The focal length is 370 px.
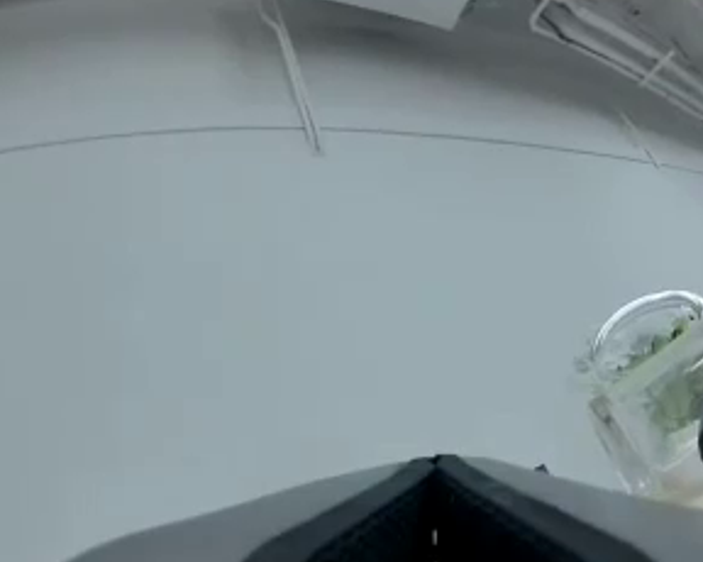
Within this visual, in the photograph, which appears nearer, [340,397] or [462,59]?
[340,397]

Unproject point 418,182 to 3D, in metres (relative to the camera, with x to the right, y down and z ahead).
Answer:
(0.225, -0.343, 1.228)

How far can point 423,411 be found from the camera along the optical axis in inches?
33.84

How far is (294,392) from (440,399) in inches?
14.19

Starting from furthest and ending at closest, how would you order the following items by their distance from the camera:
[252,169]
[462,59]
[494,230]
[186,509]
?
[462,59] > [494,230] > [252,169] > [186,509]

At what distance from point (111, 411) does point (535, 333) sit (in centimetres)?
113.5

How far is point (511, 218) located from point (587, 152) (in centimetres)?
98.1

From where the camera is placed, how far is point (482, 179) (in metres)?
1.335

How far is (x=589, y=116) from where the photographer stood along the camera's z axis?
2008 mm

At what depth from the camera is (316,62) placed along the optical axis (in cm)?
141.7

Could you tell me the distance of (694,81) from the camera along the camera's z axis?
2.082 m

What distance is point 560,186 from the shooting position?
4.860 ft

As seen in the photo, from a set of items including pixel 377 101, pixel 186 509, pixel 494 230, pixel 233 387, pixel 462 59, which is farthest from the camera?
pixel 462 59

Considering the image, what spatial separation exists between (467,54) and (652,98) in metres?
2.858

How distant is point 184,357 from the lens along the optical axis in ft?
2.589

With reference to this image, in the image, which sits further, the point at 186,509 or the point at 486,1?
the point at 486,1

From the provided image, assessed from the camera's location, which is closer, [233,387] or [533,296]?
[233,387]

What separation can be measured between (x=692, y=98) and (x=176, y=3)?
3.963 meters

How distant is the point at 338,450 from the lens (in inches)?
30.43

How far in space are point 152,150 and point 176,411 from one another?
73.4 cm

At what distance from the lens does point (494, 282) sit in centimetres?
110.8

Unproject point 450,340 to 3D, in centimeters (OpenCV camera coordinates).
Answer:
(26.6, 16.5, 97.0)

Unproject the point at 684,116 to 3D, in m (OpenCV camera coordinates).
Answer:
(3.998, -2.078, 3.164)
